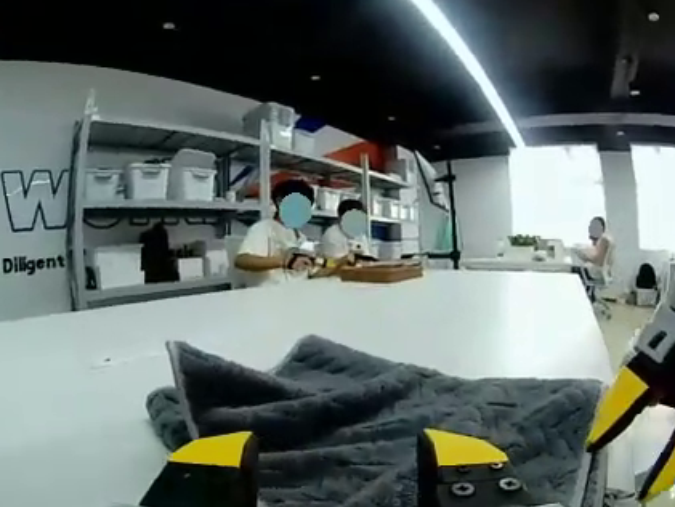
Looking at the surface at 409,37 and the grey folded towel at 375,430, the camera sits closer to the grey folded towel at 375,430.
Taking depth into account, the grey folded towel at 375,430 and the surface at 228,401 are 0.4 ft apart.
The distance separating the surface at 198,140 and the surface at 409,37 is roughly 6.8 ft.
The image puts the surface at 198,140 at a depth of 7.9 ft.
